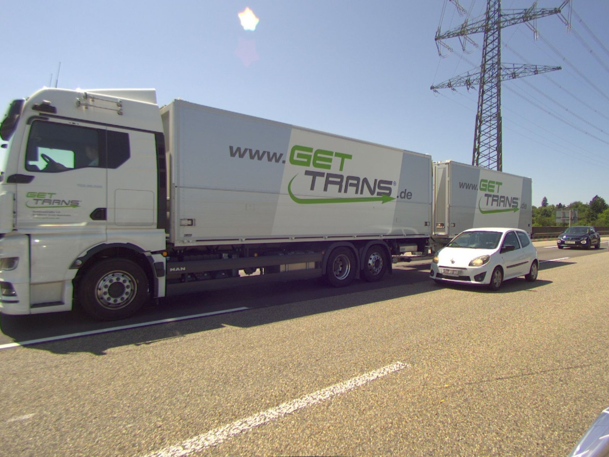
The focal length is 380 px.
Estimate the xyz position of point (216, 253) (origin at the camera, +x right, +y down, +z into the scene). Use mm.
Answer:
(-1684, 451, 7244)

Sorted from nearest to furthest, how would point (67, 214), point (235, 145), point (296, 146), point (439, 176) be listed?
point (67, 214) → point (235, 145) → point (296, 146) → point (439, 176)

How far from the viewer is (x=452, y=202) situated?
12.2 metres

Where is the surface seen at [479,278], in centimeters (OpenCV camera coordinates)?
(408, 112, 872)

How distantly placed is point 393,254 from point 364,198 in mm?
2239

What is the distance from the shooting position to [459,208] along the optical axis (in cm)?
1270

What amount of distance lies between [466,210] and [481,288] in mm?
4633

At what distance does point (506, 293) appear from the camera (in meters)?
8.31

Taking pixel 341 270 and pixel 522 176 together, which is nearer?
pixel 341 270

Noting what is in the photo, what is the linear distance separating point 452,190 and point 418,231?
2114mm

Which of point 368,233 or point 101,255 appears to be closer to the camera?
point 101,255

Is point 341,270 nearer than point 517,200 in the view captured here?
Yes

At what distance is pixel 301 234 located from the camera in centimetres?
838

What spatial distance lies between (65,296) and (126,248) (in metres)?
1.14

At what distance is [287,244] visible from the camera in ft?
30.1

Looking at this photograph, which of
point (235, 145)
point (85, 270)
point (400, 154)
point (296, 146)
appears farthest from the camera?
point (400, 154)

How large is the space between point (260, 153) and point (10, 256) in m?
4.42

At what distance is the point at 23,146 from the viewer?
5331 mm

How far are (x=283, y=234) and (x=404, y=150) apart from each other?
4.89 meters

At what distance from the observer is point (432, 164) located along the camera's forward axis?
12900 millimetres

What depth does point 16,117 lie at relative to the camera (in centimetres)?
574

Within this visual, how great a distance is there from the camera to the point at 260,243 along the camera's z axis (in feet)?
27.6

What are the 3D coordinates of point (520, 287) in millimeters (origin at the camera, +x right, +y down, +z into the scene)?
(5230, 1372, 9051)
